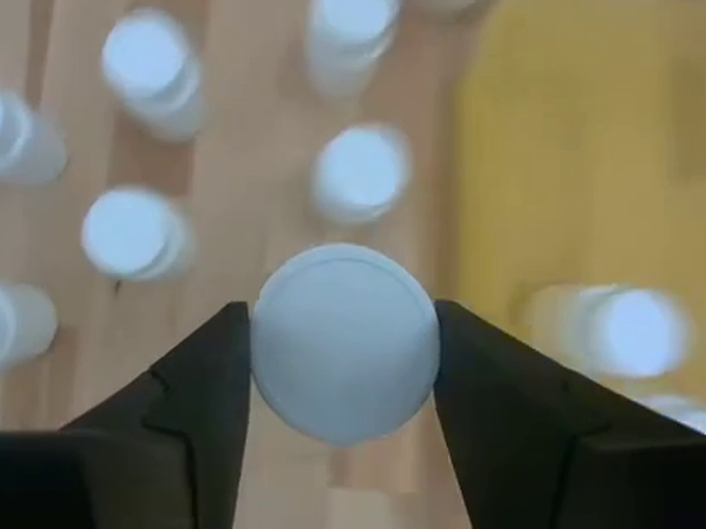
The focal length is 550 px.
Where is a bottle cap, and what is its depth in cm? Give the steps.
Position in the image: (145, 48)
Opposite edges: (113, 86), (176, 23)
Size in the image = √((176 - 113)² + (86 - 23)²) = 89 px
Real size ≈ 3.9 cm
Depth = focal length · real size / size in the image = 550 · 3.9 / 89 = 24.1 cm
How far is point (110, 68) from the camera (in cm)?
23.4
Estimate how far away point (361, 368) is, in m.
0.098
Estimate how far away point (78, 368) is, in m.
0.288
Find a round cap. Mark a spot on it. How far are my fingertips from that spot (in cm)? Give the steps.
Where the fingertips would meet: pixel (340, 321), depth ≈ 10.9 cm
Round cap: pixel (344, 312), depth ≈ 9.9 cm
Ahead = object depth - fingertip depth = 9.9 - 10.9 = -1.0 cm
Right of the fingertips ≈ 0.0 cm
Down from the fingertips ≈ -0.3 cm
Straight-line distance = √(ahead² + right² + down²) = √((-1.0)² + 0.0² + (-0.3)²) = 1.0 cm
